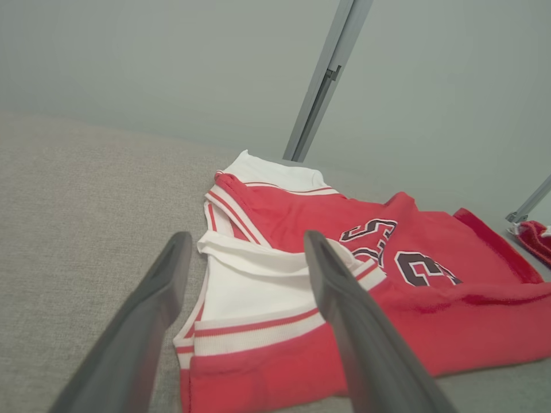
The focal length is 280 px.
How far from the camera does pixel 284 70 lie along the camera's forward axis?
636 millimetres

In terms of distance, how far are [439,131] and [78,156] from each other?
883mm

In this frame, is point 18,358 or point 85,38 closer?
point 18,358

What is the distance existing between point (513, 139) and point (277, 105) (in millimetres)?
760

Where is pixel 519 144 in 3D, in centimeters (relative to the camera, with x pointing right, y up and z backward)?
(75.5, 19.3, -91.2)

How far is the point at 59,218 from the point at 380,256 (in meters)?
0.268

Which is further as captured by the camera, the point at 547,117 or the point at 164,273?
the point at 547,117

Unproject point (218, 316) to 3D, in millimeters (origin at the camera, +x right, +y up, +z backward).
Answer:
(-35, -68, -166)

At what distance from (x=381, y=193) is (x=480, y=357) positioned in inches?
10.37

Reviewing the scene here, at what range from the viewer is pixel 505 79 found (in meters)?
0.780

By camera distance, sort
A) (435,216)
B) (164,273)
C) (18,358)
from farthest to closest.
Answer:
(435,216)
(18,358)
(164,273)

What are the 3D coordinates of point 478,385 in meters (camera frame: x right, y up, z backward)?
(0.148, -0.131, -0.203)

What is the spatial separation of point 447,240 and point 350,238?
0.159 meters

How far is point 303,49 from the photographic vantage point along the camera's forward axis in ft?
2.041

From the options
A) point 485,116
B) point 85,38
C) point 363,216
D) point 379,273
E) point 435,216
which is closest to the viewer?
point 379,273

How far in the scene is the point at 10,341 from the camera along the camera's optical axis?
0.405ft

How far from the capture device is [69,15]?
18.72 inches

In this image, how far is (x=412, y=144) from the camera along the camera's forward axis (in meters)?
0.839

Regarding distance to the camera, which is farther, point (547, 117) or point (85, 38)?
point (547, 117)

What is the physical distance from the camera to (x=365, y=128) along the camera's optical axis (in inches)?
30.73

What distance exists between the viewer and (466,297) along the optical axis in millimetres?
250

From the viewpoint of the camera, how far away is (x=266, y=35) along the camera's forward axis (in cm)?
58.7

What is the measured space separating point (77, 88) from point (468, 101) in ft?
3.128
